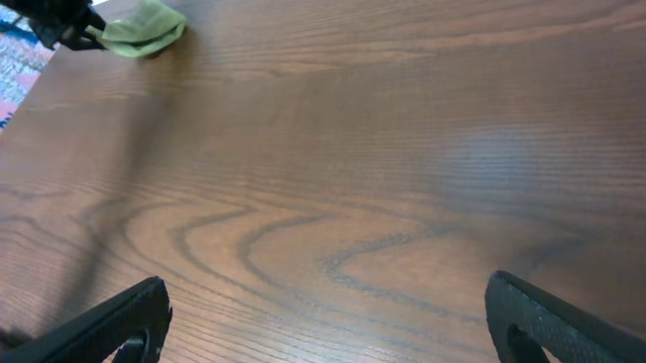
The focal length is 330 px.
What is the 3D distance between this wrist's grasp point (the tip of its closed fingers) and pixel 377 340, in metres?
0.17

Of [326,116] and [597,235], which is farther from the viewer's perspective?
[326,116]

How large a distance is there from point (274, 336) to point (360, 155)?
0.18m

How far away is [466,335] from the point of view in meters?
0.22

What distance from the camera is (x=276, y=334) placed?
276 mm

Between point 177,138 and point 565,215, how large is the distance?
438mm

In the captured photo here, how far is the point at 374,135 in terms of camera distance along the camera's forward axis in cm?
31.7

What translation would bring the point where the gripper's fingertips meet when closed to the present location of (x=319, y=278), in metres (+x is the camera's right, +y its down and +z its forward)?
(0.000, 0.050, 0.186)

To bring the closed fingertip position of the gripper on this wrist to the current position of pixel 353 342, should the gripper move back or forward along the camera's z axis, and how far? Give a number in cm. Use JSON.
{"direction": "forward", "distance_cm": 15.3}

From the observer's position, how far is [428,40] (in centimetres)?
33.9

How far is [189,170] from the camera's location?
0.41 metres

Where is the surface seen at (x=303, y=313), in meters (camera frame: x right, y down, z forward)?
(-0.014, 0.112, 0.274)

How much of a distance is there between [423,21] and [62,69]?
0.83 m

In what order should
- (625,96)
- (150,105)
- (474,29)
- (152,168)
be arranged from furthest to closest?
(150,105) → (152,168) → (474,29) → (625,96)

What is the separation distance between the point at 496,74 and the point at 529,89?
0.105ft

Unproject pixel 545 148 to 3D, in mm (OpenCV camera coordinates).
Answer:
(172, -24, 247)

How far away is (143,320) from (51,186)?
0.61m

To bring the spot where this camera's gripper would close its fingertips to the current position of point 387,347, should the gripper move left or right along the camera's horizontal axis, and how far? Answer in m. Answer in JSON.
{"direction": "right", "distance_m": 0.049}

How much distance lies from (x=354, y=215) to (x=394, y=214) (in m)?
0.04

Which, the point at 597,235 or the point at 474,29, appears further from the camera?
the point at 474,29

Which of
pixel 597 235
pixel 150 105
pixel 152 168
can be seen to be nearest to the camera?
pixel 597 235

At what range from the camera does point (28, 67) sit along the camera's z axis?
0.98m

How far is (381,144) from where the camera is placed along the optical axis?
1.020 feet

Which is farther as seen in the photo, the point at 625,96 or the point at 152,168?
the point at 152,168

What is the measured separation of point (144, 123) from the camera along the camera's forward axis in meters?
0.50

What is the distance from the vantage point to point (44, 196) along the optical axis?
54.0 cm

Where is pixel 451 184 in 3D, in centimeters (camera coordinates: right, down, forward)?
(10.7, 0.3, 26.7)
